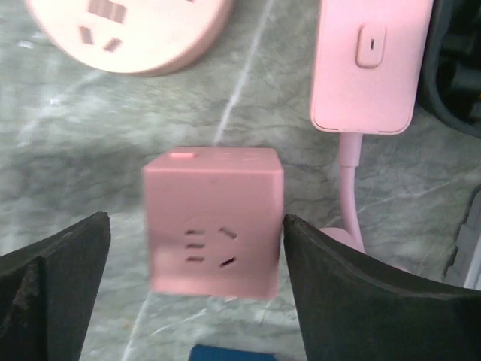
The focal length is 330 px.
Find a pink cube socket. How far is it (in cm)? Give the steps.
Position in the image: (214, 187)
Opposite edges: (146, 223), (281, 223)
Span in pixels = 281 - 146 = 135 px
Real span ≈ 5.8 cm
Distance from the camera = focal length × real span / span in pixels = 330 × 5.8 / 135 = 14.2 cm
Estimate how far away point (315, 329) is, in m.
0.10
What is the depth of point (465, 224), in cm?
17.4
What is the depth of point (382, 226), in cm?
18.8
